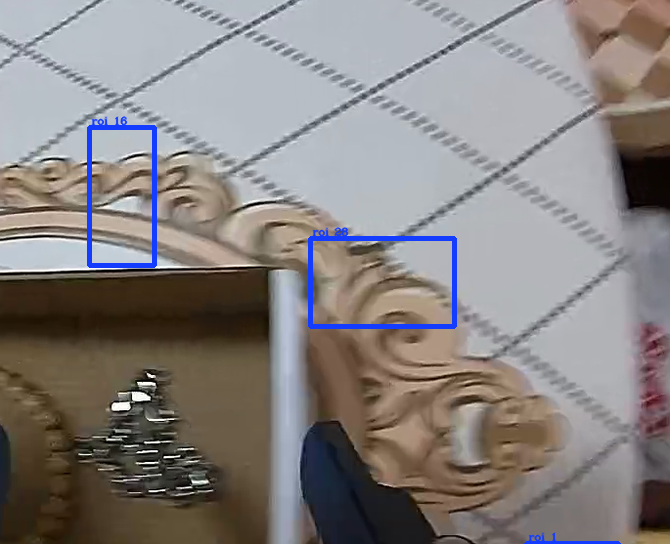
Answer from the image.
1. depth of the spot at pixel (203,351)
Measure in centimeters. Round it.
The camera is 22 cm from the spot at pixel (203,351).
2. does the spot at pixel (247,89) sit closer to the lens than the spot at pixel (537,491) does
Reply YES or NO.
NO
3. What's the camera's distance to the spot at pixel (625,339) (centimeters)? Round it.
About 23 cm from the camera.
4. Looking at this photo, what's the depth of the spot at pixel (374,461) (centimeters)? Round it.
Somewhere near 21 cm.
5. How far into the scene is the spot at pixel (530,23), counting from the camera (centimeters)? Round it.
It's 26 cm away.
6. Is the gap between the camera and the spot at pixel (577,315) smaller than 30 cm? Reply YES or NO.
YES
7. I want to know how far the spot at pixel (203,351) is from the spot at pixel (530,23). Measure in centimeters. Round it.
It comes to 21 cm.
